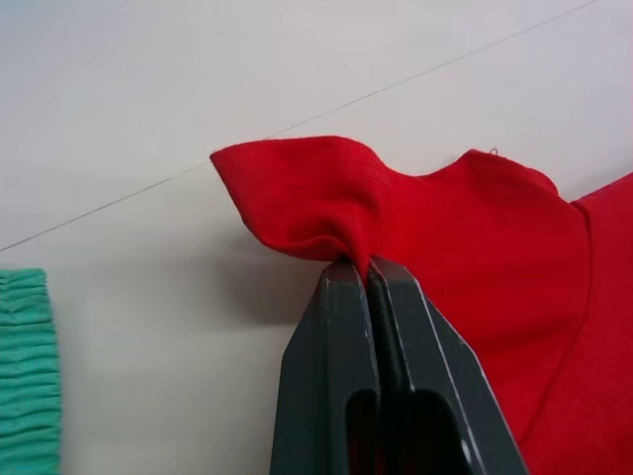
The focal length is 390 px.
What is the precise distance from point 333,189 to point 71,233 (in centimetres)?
8.8

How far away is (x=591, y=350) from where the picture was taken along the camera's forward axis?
0.105m

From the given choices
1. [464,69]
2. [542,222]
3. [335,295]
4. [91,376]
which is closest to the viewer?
[335,295]

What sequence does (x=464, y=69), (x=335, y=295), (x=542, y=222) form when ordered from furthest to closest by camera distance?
(x=464, y=69), (x=542, y=222), (x=335, y=295)

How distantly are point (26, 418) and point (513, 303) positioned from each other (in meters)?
0.123

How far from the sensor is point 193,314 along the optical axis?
0.109 metres

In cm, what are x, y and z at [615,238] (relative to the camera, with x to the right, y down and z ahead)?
(9.8, 0.1, 12.8)

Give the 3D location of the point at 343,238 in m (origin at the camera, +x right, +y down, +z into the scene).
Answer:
(0.006, 0.001, 0.086)

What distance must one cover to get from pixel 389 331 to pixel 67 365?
0.083 m

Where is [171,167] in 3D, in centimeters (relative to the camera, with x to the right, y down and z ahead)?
(-5.5, -2.6, 14.8)

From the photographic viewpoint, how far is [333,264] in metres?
0.082

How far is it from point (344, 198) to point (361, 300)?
0.039 metres

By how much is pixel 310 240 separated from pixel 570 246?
9.1cm

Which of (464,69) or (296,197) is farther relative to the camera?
(464,69)

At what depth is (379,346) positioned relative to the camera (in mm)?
65

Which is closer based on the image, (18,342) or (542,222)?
(18,342)

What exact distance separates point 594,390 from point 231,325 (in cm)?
9.5

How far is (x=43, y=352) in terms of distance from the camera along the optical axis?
94 mm

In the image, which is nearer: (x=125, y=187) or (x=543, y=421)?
(x=543, y=421)

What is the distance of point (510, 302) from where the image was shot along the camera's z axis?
0.362 feet

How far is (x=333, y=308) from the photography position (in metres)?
0.067

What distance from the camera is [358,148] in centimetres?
11.1

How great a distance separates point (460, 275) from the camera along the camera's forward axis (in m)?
0.114
